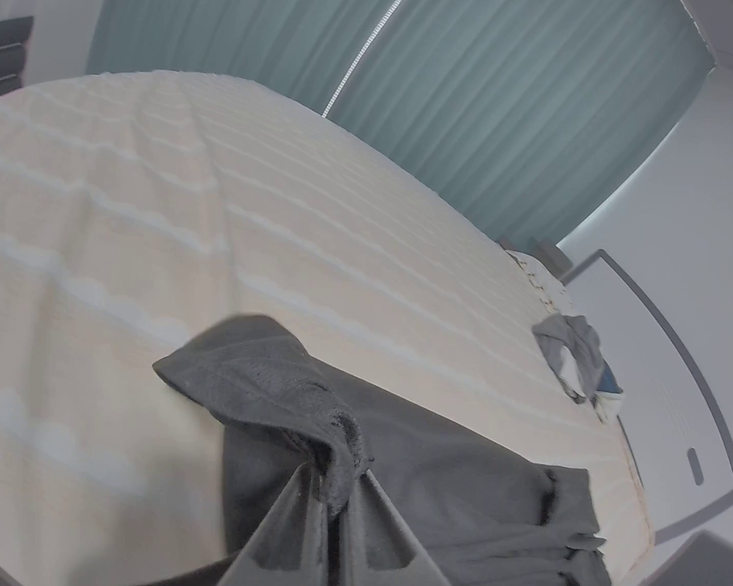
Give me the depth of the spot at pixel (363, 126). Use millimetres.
1343
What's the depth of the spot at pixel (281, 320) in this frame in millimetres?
177
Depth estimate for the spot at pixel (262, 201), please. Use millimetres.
269
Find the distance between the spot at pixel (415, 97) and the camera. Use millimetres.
1248
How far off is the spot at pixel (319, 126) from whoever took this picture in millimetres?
806
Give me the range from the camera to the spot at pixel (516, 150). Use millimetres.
1393
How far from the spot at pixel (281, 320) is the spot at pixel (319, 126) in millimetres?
851
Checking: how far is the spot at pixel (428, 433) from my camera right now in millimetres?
169
